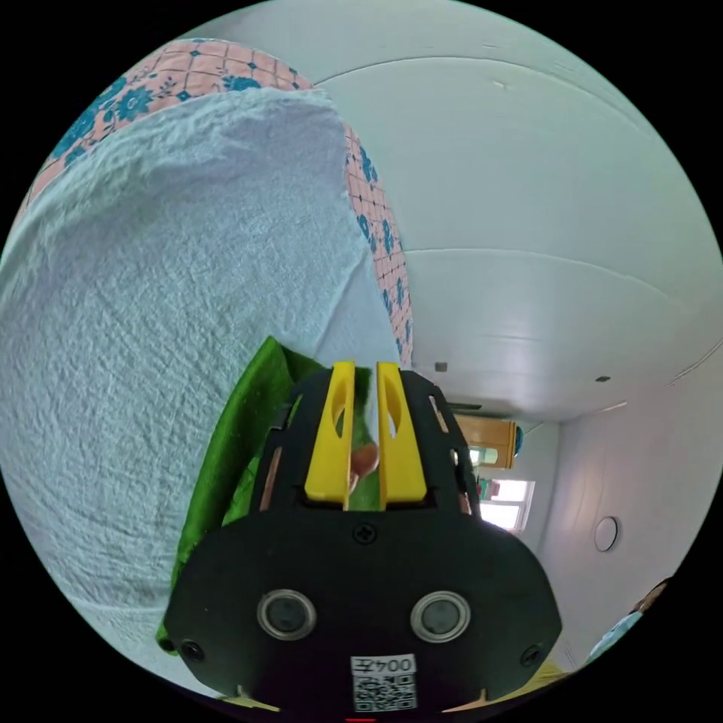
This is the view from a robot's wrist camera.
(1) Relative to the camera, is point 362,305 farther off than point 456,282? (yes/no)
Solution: No
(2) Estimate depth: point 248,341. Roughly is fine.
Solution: 18 centimetres
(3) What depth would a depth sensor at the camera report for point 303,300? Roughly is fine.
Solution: 25 centimetres
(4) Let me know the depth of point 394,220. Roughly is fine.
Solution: 60 centimetres
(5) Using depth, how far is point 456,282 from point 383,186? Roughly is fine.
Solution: 47 centimetres
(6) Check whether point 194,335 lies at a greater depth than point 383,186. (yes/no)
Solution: No
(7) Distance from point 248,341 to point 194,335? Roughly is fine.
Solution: 5 centimetres
